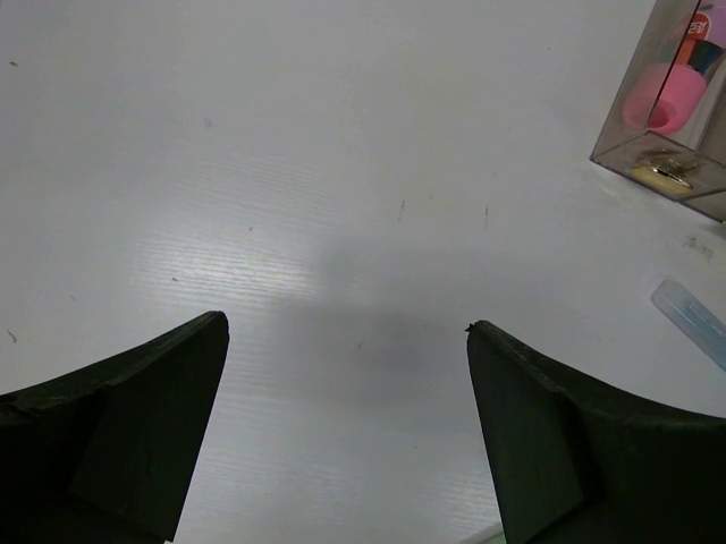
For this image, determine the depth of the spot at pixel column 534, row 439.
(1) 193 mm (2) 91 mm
2
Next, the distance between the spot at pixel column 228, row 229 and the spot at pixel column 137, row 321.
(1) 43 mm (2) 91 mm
2
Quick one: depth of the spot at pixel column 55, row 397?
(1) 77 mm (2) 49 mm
1
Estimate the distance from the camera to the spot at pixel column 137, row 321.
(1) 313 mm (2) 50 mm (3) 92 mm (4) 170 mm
1
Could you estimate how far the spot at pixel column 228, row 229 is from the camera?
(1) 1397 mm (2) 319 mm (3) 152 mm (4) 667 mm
2
